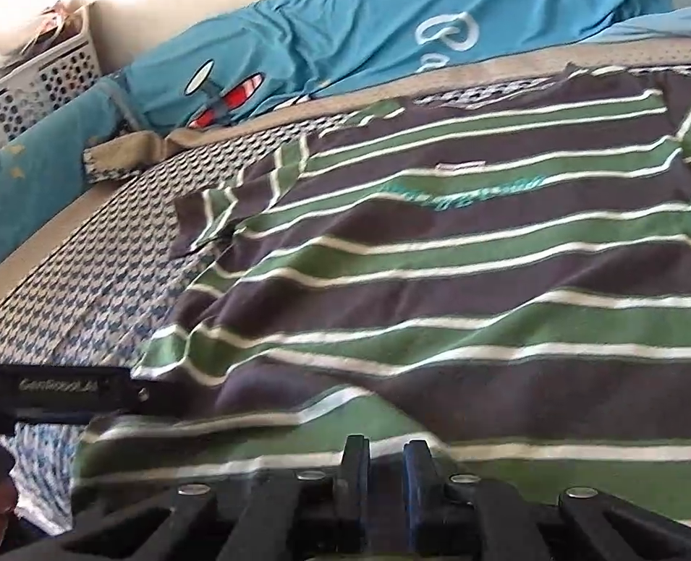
the spot at pixel (420, 121) distance to camera (cm) ... 49.5
more remote of the spot at pixel (331, 207) and the spot at pixel (306, 270) ... spot at pixel (331, 207)
true distance the spot at pixel (306, 270) to the spot at pixel (666, 194) (cm) ... 23.7
measured distance the spot at pixel (54, 306) to the spot at pixel (331, 207) (cm) ... 32.6
nearer item, the spot at pixel (682, 210) vs the spot at pixel (655, 96) ... spot at pixel (682, 210)
